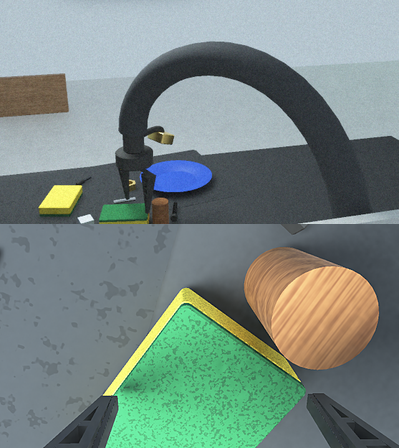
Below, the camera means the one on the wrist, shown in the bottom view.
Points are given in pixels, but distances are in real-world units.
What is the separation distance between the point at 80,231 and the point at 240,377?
0.100 metres

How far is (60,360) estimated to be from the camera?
0.191m

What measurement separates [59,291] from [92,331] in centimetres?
2.5

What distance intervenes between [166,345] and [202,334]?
0.016 meters

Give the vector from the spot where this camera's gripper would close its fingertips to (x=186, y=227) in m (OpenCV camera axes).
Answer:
(-0.012, -0.078, 0.024)

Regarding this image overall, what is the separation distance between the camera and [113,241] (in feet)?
0.564

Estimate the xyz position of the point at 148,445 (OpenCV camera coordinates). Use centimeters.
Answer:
(-2.3, 5.0, 16.8)

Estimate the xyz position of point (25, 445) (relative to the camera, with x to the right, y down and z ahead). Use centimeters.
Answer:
(-9.9, 6.2, 20.8)

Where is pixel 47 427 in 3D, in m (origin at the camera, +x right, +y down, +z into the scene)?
(-0.085, 0.052, 0.204)

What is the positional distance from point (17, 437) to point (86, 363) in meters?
0.063

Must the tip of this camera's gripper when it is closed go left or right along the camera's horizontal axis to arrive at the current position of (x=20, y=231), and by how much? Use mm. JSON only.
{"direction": "left", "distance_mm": 88}

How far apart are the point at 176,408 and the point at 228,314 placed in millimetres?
56

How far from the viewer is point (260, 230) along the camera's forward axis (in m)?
0.173

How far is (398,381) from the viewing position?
0.668 ft

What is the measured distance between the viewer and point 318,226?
174 mm

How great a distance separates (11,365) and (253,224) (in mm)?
143

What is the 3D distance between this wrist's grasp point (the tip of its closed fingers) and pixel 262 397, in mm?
26

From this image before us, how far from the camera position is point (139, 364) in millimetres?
154

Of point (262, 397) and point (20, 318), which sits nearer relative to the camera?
point (262, 397)

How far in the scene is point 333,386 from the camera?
20.3cm

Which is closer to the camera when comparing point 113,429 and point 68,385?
point 113,429

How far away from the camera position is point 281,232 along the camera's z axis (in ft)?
0.571

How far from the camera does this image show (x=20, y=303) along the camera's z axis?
0.180 meters
